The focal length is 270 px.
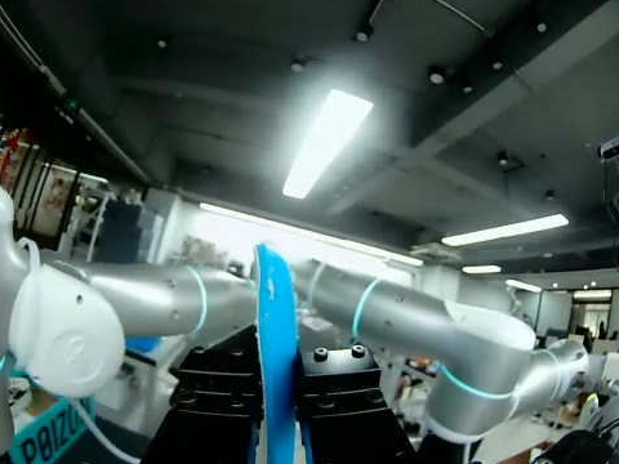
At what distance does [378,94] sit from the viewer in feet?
7.212

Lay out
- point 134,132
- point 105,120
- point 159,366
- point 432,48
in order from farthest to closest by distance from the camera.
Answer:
1. point 134,132
2. point 105,120
3. point 432,48
4. point 159,366

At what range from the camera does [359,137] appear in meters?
2.511

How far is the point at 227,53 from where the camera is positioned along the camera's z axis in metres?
2.032

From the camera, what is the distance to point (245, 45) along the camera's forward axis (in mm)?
1923

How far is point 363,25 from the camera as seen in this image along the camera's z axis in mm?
1518

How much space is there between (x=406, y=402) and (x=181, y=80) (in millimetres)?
3834

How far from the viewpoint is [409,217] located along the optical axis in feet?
14.204

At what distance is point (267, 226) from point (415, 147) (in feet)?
10.213

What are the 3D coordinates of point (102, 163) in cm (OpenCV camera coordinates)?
(-343.5, -116.8, 350.1)

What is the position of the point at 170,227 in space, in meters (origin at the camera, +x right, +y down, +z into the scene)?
(-2.467, -0.075, 4.437)

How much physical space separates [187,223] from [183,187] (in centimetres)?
66.5

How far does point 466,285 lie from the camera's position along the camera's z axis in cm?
509.0

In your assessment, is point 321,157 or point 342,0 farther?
point 321,157

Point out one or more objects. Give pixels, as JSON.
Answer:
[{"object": "insole", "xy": [274, 388]}]

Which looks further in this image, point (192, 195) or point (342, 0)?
point (192, 195)

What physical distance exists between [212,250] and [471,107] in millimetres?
4341

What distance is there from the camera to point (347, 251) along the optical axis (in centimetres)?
497.8
